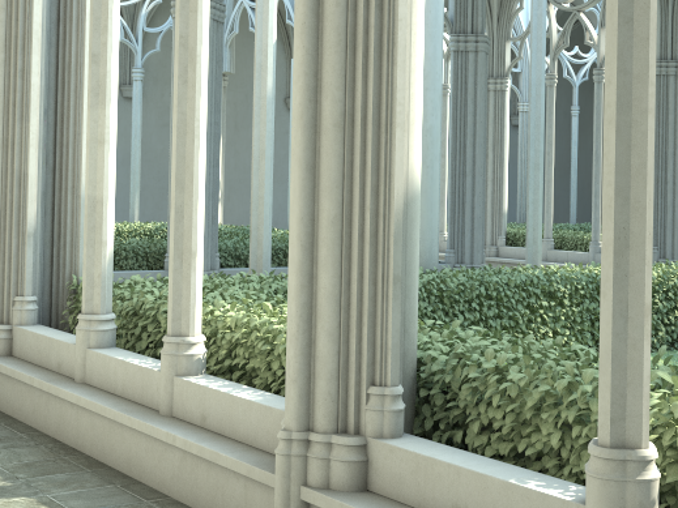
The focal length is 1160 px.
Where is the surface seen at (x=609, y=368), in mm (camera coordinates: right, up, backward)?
(911, -387, -3896)

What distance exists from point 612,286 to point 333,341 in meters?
1.58

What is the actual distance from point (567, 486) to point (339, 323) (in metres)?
1.31

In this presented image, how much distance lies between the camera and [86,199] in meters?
7.70

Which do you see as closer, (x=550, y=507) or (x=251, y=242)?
(x=550, y=507)

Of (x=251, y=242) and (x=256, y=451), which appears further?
(x=251, y=242)

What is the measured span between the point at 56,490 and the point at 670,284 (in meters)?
7.34

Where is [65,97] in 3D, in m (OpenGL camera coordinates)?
(-2.12, 1.22, -9.07)

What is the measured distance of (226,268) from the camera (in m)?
15.9

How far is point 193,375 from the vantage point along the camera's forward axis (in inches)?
261

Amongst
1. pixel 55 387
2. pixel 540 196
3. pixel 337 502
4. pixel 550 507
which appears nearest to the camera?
pixel 550 507

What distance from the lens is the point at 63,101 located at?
9.09 m

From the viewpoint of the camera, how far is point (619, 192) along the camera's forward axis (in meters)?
3.86

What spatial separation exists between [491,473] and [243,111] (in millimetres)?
25870

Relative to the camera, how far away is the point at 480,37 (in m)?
17.2

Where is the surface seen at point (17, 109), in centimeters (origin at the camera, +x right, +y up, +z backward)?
(-242, 110, -882)

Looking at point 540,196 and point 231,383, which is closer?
point 231,383

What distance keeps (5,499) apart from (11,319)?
114 inches

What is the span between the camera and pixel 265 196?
33.7 ft

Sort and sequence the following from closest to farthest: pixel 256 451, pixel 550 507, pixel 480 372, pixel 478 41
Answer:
pixel 550 507 < pixel 480 372 < pixel 256 451 < pixel 478 41

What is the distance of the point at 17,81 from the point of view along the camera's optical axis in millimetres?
8814

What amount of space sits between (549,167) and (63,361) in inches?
627

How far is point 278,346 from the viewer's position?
646 cm
